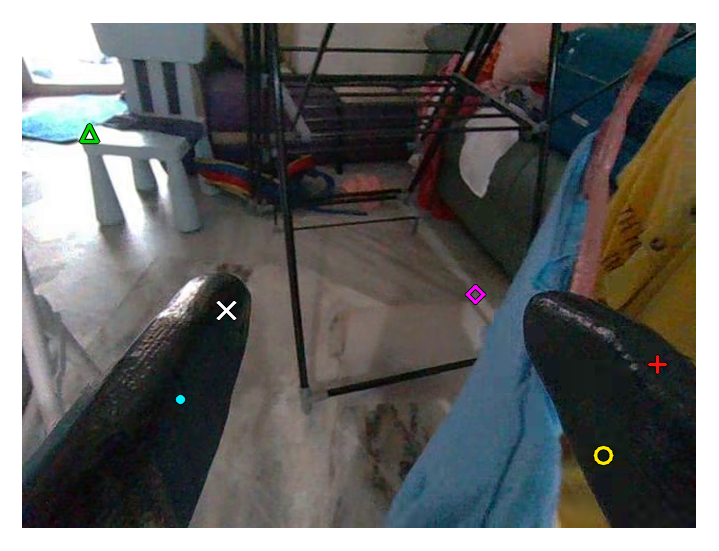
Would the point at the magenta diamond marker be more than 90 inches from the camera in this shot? Nope
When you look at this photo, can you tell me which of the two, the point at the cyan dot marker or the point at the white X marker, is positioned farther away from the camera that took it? The point at the white X marker
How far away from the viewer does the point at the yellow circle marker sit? About 2.9 inches
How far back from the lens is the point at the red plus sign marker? About 2.6 inches
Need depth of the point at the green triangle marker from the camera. About 47.1 inches
